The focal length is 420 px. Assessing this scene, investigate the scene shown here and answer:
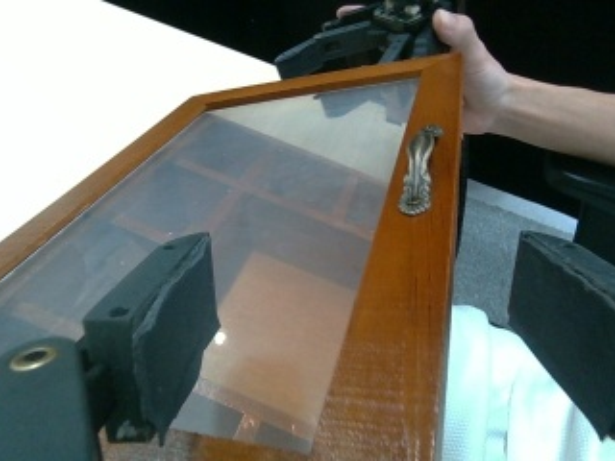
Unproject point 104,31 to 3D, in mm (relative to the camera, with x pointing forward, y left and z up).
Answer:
(497, 239, 234)

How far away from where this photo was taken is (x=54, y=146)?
1.099 ft

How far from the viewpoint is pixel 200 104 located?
0.306 meters

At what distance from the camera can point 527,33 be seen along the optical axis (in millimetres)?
1071

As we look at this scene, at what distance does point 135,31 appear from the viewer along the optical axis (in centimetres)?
51.7

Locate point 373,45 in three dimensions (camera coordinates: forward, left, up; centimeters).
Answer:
(33.5, -5.4, 15.0)

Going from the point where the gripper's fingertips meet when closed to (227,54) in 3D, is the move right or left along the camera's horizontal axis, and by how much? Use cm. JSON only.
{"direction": "left", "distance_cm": 11.5}

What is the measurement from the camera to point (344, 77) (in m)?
0.269

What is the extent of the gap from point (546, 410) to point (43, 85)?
20.20 inches

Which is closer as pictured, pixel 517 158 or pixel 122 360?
pixel 122 360

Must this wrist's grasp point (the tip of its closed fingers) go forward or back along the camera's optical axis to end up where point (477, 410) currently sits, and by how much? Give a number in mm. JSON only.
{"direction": "forward", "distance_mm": 192}

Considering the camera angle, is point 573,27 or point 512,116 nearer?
point 512,116

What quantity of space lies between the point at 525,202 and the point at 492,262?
0.384 m

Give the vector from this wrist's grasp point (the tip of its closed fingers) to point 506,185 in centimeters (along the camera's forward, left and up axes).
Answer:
(147.7, -76.0, 18.3)

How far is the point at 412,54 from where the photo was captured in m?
0.289

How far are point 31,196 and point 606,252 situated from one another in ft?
1.694

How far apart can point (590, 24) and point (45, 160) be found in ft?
4.066

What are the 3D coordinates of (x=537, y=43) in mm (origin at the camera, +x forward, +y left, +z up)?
(1079, -611, 499)

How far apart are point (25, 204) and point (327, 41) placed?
0.256m

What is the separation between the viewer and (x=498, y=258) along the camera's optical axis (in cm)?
147.6

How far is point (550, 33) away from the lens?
105.5cm

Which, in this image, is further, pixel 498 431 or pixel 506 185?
pixel 506 185

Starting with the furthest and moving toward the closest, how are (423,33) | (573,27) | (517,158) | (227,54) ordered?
1. (517,158)
2. (573,27)
3. (227,54)
4. (423,33)

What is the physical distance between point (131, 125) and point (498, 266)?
4.478ft

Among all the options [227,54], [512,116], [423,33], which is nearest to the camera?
[423,33]

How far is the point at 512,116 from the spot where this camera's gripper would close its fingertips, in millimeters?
321

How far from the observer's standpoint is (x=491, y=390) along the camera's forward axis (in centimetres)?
33.1
